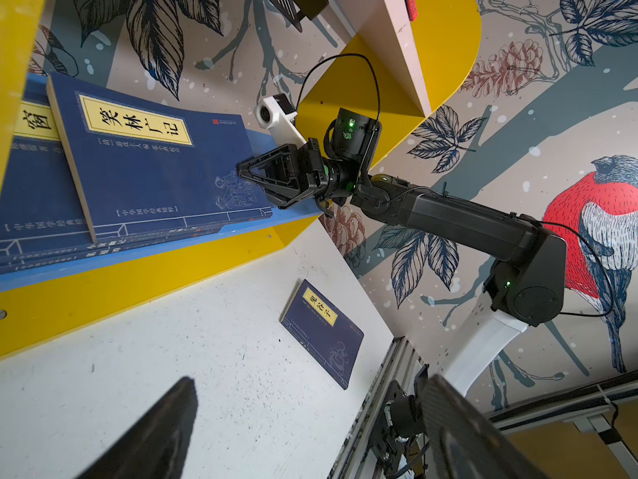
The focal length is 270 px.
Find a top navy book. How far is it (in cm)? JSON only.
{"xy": [152, 157], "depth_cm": 25.8}
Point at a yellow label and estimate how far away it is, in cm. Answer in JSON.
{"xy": [113, 118], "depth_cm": 24.1}
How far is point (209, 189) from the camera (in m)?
0.29
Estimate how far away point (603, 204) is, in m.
0.59
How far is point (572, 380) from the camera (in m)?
0.66
